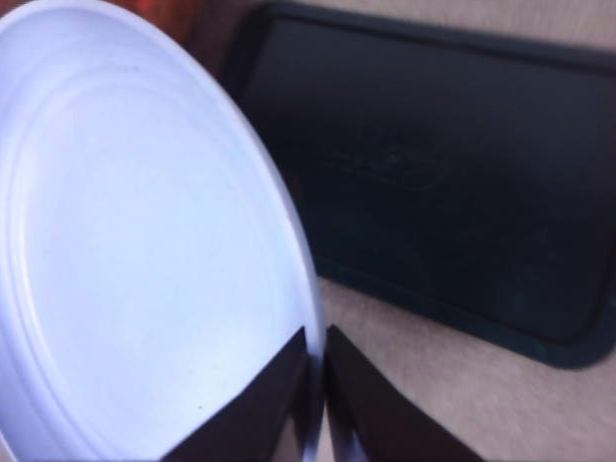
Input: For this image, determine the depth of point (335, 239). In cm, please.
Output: 26.9 cm
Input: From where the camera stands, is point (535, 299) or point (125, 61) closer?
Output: point (125, 61)
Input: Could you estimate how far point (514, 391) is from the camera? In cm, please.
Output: 22.7 cm
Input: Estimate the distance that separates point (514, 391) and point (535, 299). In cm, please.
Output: 4.8 cm
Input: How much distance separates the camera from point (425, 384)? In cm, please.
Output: 24.2 cm
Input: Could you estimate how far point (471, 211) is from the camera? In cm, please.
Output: 24.4 cm
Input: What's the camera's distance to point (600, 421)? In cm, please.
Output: 21.2 cm
